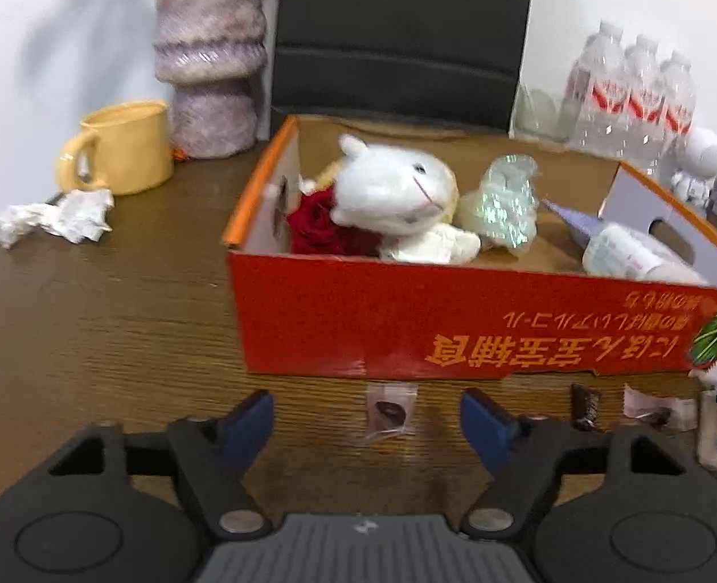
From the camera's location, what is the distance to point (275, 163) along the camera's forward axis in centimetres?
25.2

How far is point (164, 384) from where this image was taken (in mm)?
193

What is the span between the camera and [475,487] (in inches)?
6.33

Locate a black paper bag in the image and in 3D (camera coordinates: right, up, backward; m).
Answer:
(404, 13), at (0.044, 0.274, -0.354)

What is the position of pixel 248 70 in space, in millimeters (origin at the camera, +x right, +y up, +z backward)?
(-119, 237, -403)

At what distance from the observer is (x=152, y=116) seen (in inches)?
13.76

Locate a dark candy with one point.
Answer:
(585, 404)

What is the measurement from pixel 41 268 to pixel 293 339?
0.23 m

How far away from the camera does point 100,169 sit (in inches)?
13.72

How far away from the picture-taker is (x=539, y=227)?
14.33 inches

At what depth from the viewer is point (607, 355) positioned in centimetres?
20.0

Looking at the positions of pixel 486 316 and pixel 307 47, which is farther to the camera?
pixel 307 47

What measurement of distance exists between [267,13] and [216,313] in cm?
37.8

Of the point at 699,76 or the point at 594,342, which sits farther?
the point at 699,76

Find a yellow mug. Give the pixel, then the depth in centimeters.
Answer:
(125, 147), 34.3 centimeters

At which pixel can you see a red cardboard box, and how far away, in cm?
(484, 321), 18.0 cm

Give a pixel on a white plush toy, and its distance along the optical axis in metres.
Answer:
(398,190), 0.211 metres

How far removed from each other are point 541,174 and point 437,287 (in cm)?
27.0

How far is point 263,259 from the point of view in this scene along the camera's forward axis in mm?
159

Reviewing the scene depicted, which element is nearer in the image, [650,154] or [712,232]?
[712,232]

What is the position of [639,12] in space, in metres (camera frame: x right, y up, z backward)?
(0.383, 0.384, -0.391)

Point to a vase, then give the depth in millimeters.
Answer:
(210, 53), 372 millimeters

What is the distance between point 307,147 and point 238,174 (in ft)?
0.33
